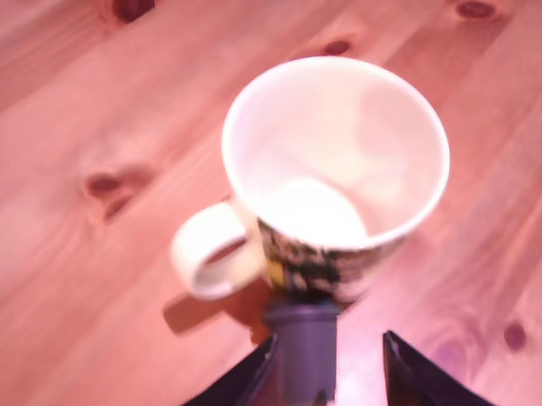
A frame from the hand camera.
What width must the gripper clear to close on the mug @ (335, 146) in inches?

Around 2.7 in

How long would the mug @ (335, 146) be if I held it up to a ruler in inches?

Around 4.0 in

